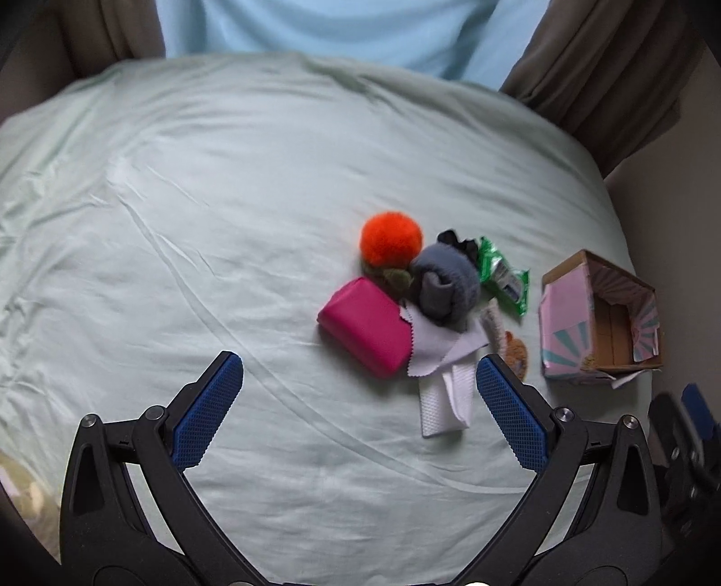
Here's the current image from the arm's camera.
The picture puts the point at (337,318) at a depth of 26.7 cm.
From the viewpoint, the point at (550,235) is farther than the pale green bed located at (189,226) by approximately 12.1 cm.
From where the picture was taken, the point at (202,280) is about 29.4 cm away.
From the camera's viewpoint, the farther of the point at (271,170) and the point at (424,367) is the point at (271,170).
